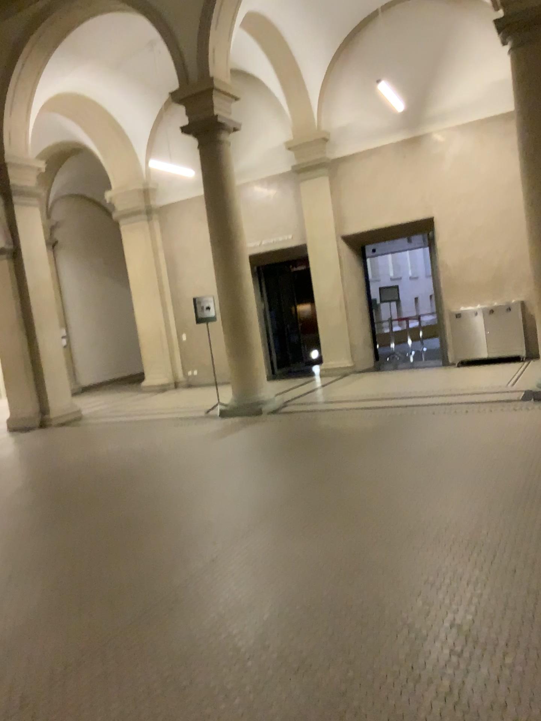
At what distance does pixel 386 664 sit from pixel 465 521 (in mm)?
1476

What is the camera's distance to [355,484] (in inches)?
180

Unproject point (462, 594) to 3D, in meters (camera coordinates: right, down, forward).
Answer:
(0.89, 1.11, 2.78)

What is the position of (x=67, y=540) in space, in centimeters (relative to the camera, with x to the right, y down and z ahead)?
(-141, 132, 422)

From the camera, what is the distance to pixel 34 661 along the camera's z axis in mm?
2701

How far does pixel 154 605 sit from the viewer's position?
3.07 m

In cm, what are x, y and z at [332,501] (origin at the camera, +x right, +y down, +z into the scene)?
(45, 106, 428)

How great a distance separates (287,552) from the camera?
11.5 feet

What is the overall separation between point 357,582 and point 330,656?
62cm

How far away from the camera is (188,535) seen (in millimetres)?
3988

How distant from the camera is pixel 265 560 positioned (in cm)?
343

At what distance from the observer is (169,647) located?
266 cm

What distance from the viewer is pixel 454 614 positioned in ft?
8.61

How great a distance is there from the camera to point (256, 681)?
2.34 metres
